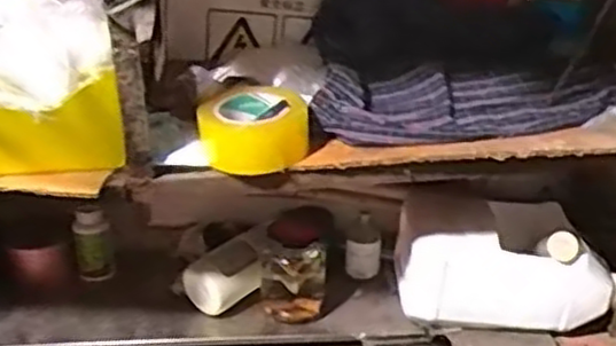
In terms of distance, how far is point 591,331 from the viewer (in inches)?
41.34

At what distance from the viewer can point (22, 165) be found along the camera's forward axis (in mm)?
874

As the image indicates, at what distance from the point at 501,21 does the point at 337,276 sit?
431 mm

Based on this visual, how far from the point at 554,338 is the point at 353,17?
487 mm

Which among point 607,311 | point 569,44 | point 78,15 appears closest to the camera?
point 78,15

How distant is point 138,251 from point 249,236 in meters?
0.16

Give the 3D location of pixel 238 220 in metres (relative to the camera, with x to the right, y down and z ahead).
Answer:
(-0.099, 0.067, 1.179)

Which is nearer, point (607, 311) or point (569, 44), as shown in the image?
point (607, 311)

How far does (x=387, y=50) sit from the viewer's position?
105.6cm

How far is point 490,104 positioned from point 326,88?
197 millimetres

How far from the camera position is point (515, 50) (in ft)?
3.73

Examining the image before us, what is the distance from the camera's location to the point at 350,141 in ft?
3.05

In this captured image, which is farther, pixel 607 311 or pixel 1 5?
pixel 607 311

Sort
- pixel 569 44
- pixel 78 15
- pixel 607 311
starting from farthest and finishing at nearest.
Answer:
pixel 569 44 > pixel 607 311 > pixel 78 15

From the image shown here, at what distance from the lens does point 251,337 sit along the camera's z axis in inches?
41.49

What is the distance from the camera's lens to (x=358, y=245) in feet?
3.85

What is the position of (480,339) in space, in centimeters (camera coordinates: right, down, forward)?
(22.1, 21.4, 105.2)

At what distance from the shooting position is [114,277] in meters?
1.12

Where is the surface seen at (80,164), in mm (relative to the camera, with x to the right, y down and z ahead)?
(-247, -9, 918)

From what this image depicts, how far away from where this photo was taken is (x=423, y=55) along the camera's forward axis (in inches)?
42.64

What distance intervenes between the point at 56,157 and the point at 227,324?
12.67 inches

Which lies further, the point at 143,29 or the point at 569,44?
the point at 569,44

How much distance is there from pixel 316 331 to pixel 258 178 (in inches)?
10.49
